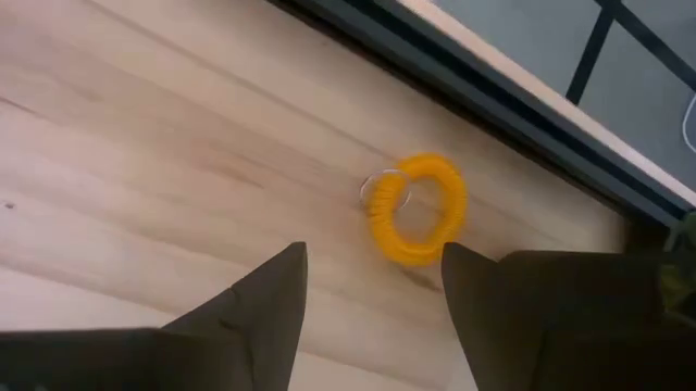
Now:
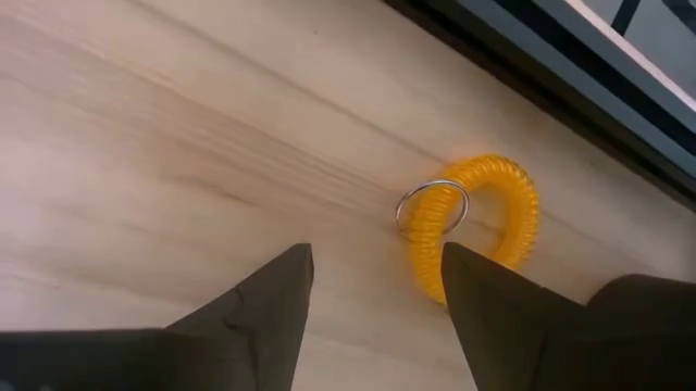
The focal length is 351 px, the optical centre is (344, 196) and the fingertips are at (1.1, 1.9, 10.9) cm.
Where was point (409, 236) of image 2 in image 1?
[368, 210]
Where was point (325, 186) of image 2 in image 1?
[311, 175]
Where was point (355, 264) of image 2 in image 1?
[332, 231]
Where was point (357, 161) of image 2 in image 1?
[332, 158]
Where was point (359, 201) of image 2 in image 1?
[334, 186]
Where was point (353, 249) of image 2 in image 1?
[330, 220]
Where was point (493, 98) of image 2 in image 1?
[429, 113]
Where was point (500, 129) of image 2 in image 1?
[434, 135]
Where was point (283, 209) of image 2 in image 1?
[282, 191]
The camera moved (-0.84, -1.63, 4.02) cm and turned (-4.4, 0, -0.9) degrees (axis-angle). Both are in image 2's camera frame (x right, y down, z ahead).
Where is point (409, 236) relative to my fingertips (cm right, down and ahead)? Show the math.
In image 1: (368, 210)
Lens distortion: small
With the camera's turn undone = (368, 210) rotated by (4.4, 0, 0.9) degrees = (368, 183)
Disparity in y = 183 - 236 = -53 px
Pixels from centre = 183 - 196 = -13 px
Depth = (focal length * move down - pixels from centre * move ahead) / disparity = (351 * (-1.63) - (-13) * 4.02) / (-53) = (-572.13 - (-52.26)) / (-53) = -519.87 / (-53) = 9.8 cm
Right of the camera = (x - centre x) * depth / focal length = (409 - 344) * 9.8 / 351 = 1.8 cm
Down from the camera = (y - centre y) * depth / focal length = (236 - 196) * 9.8 / 351 = 1.1 cm
Offset = (right, down, depth) - fingertips = (1.8, 1.1, 9.8) - (1.1, 1.9, 10.9) = (0.7, -0.8, -1.1) cm
Would closing now pinch that exact spot? maybe
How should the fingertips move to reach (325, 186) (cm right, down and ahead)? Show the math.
In image 1: (311, 175)
Lens distortion: small
With the camera's turn undone = (311, 175) rotated by (4.4, 0, 0.9) degrees = (311, 147)
Disparity in y = 147 - 186 = -39 px
Pixels from centre = 147 - 196 = -49 px
Depth = (focal length * move down - pixels from centre * move ahead) / disparity = (351 * (-1.63) - (-49) * 4.02) / (-39) = (-572.13 - (-196.98)) / (-39) = -375.15 / (-39) = 9.6 cm
Right of the camera = (x - centre x) * depth / focal length = (325 - 344) * 9.6 / 351 = -0.5 cm
Down from the camera = (y - centre y) * depth / focal length = (186 - 196) * 9.6 / 351 = -0.3 cm
Offset = (right, down, depth) - fingertips = (-0.5, -0.3, 9.6) - (1.1, 1.9, 10.9) = (-1.6, -2.2, -1.3) cm
Would closing now pinch that exact spot? no
